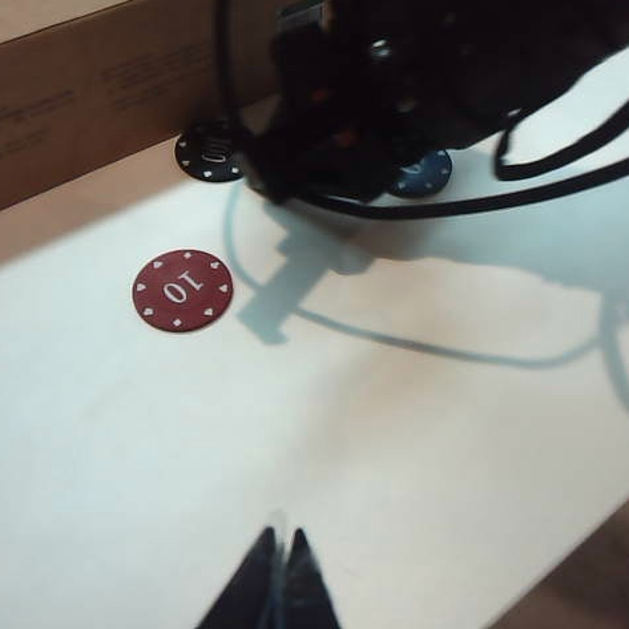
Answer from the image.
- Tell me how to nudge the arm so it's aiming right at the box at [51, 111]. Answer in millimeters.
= 107 to the left, 32 up
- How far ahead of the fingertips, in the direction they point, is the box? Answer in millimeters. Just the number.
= 184
